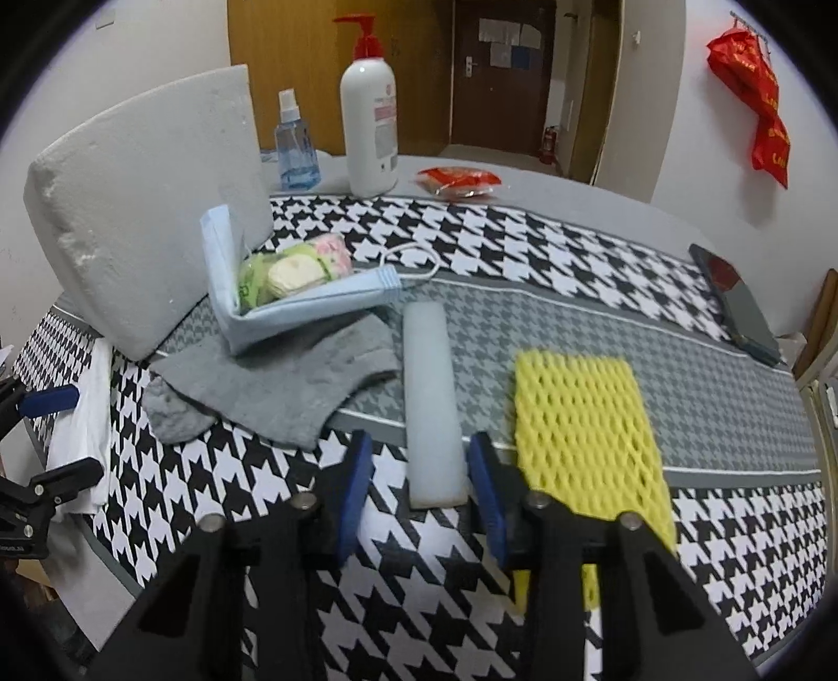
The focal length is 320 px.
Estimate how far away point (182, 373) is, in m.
0.14
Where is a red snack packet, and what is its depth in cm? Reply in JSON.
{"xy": [459, 181], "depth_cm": 27.0}
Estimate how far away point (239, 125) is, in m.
0.16
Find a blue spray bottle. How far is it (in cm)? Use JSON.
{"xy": [296, 152], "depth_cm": 29.6}
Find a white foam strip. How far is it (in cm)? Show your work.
Pixel: (432, 404)
Edge pixels: (404, 407), (457, 402)
Span in pixels = √((457 − 404)² + (407 − 402)²) = 53 px
Physical span ≈ 2.3 cm
Depth = focal length × physical span ÷ span in pixels = 320 × 2.3 ÷ 53 = 13.9 cm
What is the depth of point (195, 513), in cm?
10.6
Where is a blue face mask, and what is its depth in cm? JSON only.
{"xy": [294, 309], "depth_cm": 13.2}
